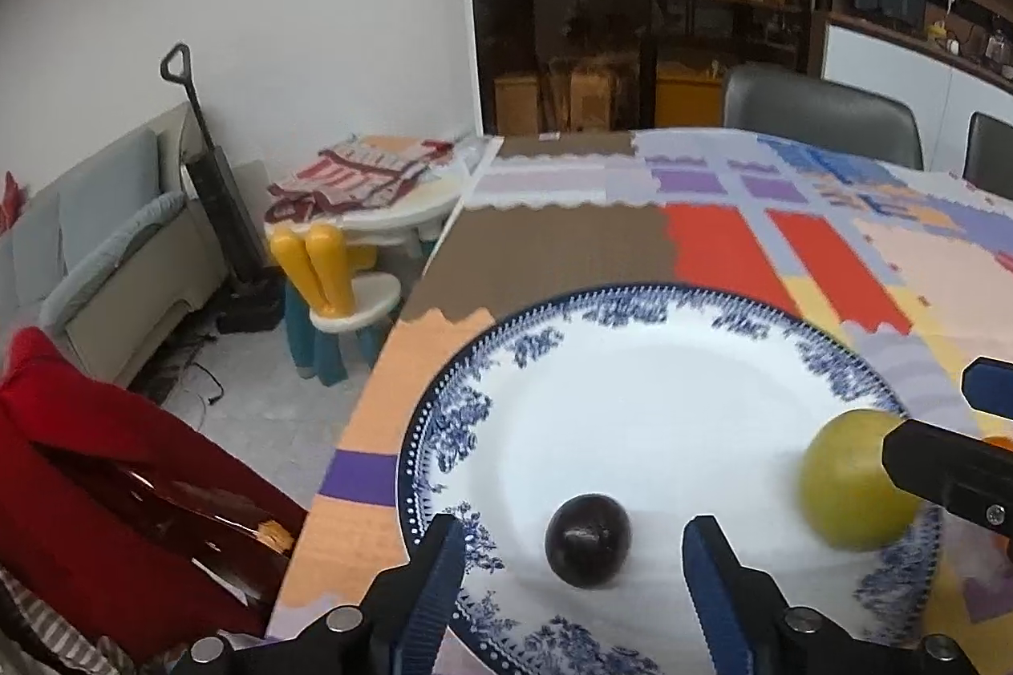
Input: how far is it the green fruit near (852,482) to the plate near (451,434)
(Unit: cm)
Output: 15 cm.
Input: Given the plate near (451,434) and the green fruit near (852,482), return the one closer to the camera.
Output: The green fruit.
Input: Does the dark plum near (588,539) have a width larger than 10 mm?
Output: Yes.
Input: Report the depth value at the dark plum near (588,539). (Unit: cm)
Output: 14 cm.
